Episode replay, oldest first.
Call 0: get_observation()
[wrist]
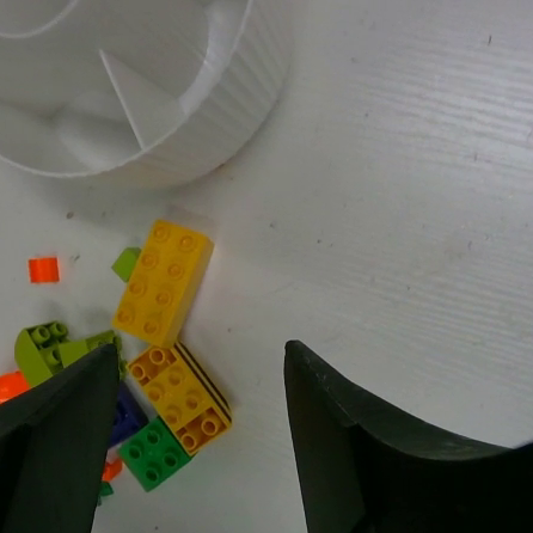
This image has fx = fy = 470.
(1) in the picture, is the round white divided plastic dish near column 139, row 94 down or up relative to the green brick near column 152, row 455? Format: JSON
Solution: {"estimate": "up"}
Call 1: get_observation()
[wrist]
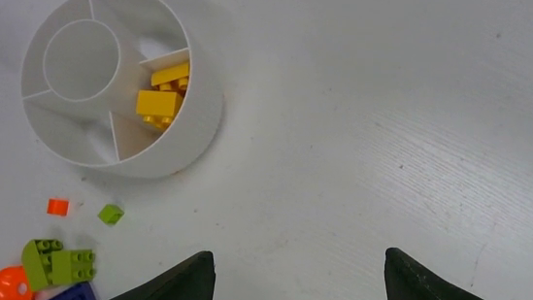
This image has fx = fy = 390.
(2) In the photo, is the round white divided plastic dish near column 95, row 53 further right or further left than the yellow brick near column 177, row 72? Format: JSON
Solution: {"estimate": "left"}
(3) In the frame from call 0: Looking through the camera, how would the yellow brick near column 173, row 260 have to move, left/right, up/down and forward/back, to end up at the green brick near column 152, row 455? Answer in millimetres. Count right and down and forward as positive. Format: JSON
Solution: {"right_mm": -15, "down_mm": 111, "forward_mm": 21}
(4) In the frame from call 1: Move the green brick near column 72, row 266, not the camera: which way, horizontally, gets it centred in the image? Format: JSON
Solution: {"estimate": "right"}
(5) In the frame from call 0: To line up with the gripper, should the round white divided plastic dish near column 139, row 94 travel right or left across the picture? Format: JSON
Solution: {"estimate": "right"}
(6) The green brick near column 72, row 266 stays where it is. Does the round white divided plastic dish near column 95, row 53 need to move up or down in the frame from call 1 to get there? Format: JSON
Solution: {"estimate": "down"}
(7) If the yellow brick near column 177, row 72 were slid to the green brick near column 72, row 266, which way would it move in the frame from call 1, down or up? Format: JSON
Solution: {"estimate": "down"}
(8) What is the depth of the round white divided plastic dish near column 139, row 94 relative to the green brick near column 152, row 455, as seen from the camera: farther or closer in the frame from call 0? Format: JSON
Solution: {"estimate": "closer"}
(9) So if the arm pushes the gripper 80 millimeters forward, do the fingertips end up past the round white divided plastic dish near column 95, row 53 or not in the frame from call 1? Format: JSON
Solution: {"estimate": false}
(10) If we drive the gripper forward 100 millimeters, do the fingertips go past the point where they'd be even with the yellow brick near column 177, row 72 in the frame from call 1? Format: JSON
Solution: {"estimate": false}
